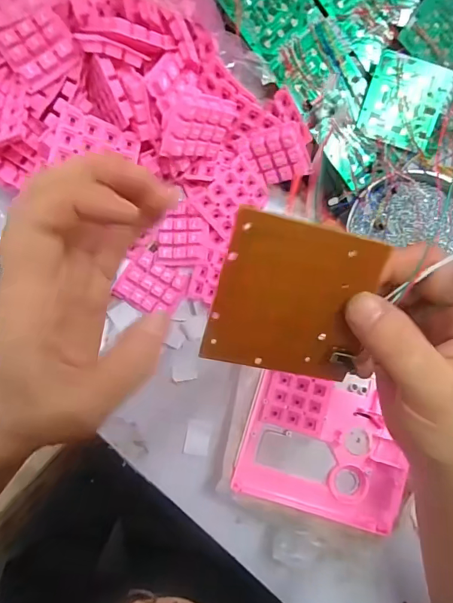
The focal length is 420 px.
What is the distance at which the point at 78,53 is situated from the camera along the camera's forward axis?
1.057 feet

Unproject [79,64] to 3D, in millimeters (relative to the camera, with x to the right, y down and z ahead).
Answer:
(-108, -174, 326)

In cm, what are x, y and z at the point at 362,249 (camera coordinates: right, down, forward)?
(5.7, -2.2, 17.3)

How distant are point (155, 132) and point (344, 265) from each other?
0.23 m

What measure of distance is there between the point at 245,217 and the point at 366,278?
0.06 m

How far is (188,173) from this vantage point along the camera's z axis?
37.5cm

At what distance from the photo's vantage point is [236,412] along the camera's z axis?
34.4 cm

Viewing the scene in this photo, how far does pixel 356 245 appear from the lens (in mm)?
172

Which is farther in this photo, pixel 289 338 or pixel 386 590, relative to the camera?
pixel 386 590

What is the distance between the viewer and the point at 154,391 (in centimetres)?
37.1

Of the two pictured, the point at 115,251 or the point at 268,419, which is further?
the point at 268,419

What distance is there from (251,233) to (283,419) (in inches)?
8.31

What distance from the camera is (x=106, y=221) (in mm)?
170

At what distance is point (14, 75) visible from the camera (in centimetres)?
32.6

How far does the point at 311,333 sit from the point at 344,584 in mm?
287

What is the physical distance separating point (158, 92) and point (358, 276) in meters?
0.23

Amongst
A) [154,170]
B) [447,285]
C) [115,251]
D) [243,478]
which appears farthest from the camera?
[154,170]

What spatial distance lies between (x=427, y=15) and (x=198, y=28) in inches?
7.97

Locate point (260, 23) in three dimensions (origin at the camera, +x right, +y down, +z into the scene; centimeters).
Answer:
(3.1, -24.2, 37.4)

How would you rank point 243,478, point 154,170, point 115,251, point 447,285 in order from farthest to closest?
point 154,170 → point 243,478 → point 115,251 → point 447,285

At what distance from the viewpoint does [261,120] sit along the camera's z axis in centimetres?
35.8

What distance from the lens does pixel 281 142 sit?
0.35 metres

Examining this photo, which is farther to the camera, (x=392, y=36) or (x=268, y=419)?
(x=392, y=36)
